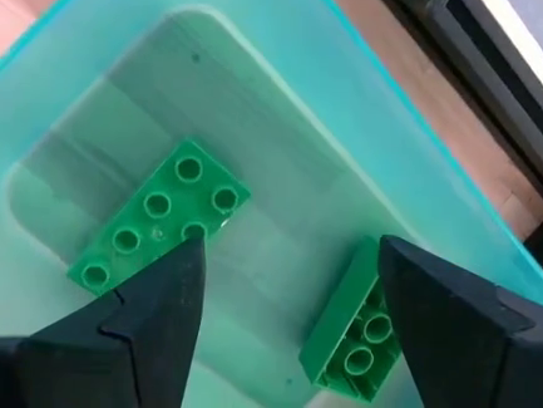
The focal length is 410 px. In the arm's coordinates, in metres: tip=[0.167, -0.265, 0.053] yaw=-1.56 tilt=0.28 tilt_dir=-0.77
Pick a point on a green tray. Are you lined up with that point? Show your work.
Green tray: at (13, 106)
Spot straight below the gripper: (252, 201)
Error right in the image ≈ -0.089 m
Error up in the image ≈ 0.040 m
Image right, in the arm's axes = (cos(yaw), sin(yaw)) = (cos(-1.56), sin(-1.56)) = (0.011, -1.000)
Image up, in the arm's axes = (-sin(yaw), cos(yaw)) = (1.000, 0.011)
Move = error right · image right + error up · image up = -0.089 · (0.011, -1.000) + 0.040 · (1.000, 0.011) = (0.039, 0.089) m
New position = tip + move = (0.167, -0.265) + (0.039, 0.089) = (0.206, -0.176) m
Length of the move = √(0.039² + 0.089²) = 0.097 m
Lined up (within 0.02 m)? 0.097 ≥ 0.02, so no
